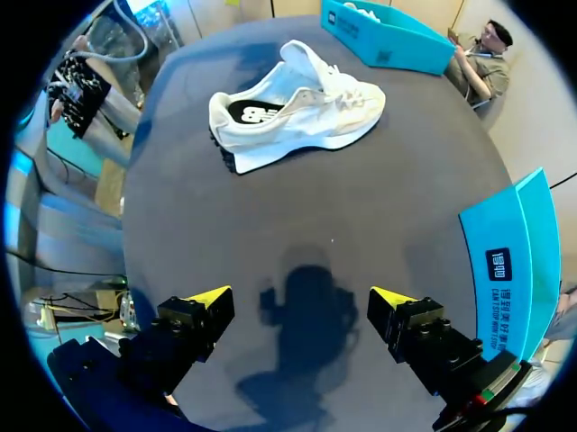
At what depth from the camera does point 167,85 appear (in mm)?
366

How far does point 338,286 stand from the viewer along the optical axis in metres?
0.243

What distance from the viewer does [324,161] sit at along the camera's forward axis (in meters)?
0.282

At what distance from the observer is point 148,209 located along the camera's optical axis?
0.901ft

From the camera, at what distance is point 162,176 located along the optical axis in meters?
0.288

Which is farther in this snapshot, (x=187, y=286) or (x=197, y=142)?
(x=197, y=142)

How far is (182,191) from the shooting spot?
0.279 meters

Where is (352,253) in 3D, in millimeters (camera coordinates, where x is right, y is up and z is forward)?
(70, -44, 252)

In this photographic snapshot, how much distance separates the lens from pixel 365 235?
257mm

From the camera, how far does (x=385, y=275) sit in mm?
243

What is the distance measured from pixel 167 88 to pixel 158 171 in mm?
338

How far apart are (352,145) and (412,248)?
0.190 meters

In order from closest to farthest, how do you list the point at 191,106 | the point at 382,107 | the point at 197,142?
the point at 382,107
the point at 197,142
the point at 191,106

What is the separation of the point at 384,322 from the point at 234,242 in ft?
0.734

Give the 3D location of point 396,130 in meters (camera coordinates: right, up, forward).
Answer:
(0.179, 0.172, 0.295)

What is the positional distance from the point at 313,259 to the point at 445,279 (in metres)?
0.228

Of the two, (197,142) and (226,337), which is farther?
(197,142)
